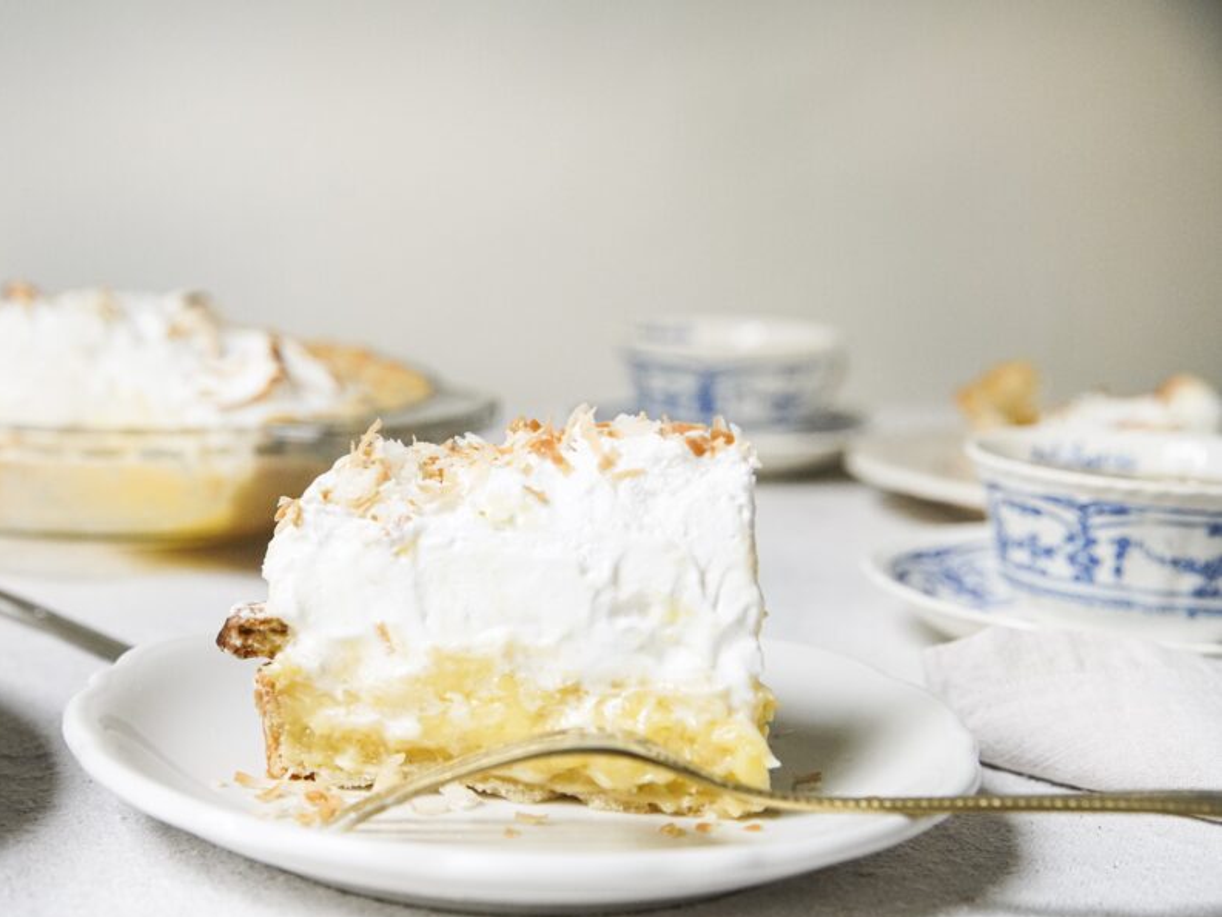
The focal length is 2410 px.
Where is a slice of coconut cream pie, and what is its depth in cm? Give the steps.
Location: (520, 612)
Opposite edges: (224, 628), (758, 597)
Size in pixels = √((758 - 224)² + (628 - 597)²) = 535 px
Actual size ≈ 11.6 cm
Distance = focal length · actual size / size in pixels = 2410 · 11.6 / 535 = 52.3 cm
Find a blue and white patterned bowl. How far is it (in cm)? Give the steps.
Location: (735, 369)
Opposite edges: (627, 366), (845, 373)
Size in pixels = √((845 - 627)² + (373 - 366)²) = 218 px
Actual size ≈ 8.2 cm
Distance = focal length · actual size / size in pixels = 2410 · 8.2 / 218 = 90.7 cm
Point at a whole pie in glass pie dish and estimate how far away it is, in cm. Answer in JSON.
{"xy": [87, 418], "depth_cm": 73.5}
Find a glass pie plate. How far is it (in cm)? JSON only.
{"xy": [71, 464], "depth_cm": 70.5}
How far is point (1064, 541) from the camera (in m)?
0.635
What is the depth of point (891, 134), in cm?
124.7
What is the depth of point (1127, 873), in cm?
50.9
